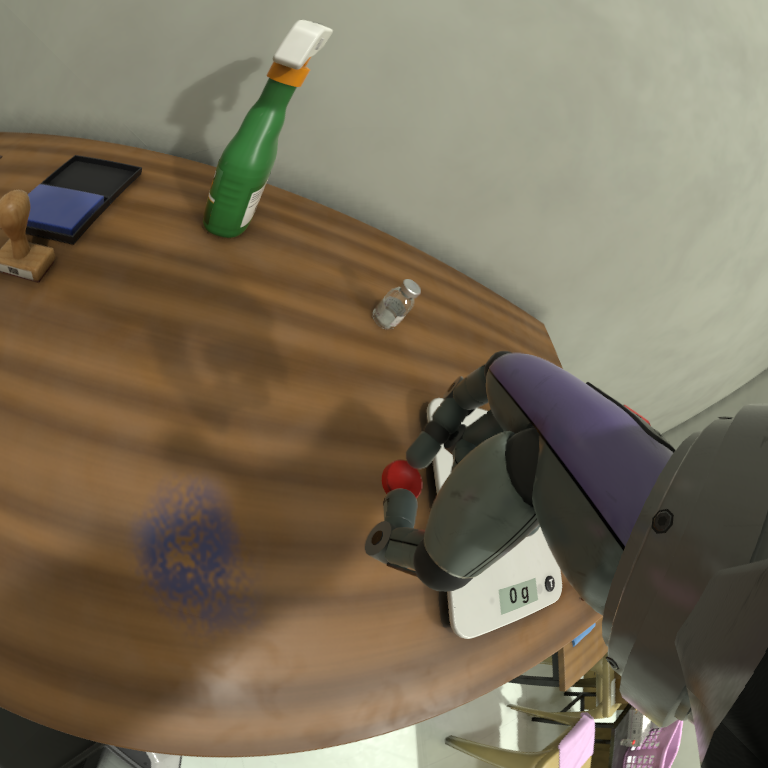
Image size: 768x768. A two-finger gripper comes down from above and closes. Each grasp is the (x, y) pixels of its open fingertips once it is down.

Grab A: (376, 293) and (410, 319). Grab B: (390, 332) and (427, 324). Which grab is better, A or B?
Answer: A

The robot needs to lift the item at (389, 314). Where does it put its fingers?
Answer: [[375, 283], [413, 330]]

